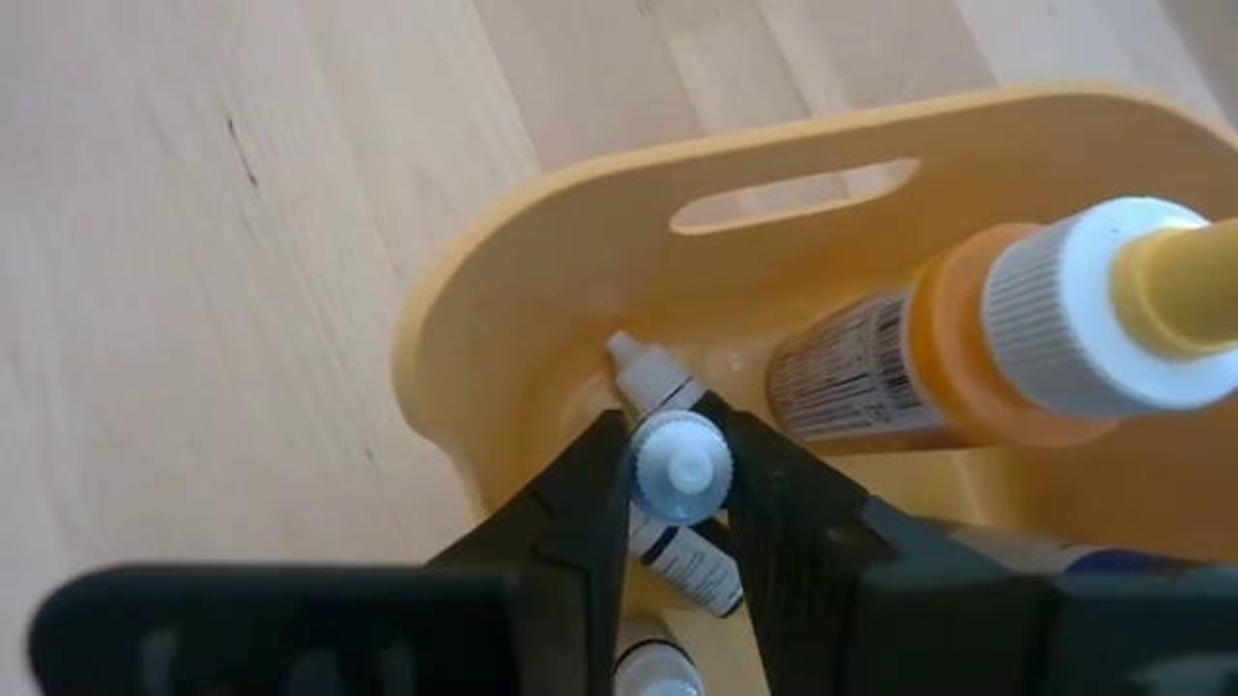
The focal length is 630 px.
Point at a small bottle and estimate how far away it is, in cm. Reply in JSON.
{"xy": [1055, 331], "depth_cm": 7.7}
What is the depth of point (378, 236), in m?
0.167
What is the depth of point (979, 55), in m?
0.193
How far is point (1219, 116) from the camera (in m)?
0.196
